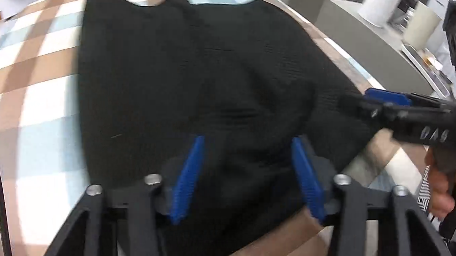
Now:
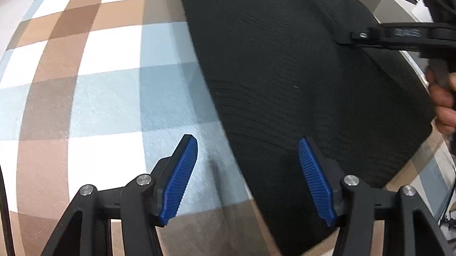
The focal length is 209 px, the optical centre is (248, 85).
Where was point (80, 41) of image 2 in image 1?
[21, 95]
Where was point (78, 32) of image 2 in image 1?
[21, 87]
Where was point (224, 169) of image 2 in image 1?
hidden
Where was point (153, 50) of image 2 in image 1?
[72, 100]
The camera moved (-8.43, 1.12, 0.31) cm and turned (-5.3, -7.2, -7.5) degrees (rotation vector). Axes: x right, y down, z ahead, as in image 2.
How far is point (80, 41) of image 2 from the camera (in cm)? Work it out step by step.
Same point in image 1: (21, 95)
Lens distortion: too large to triangulate
Depth ≈ 18.3 cm
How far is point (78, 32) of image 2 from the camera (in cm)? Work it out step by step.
Same point in image 1: (21, 87)
Lens distortion: too large to triangulate
Depth ≈ 19.0 cm
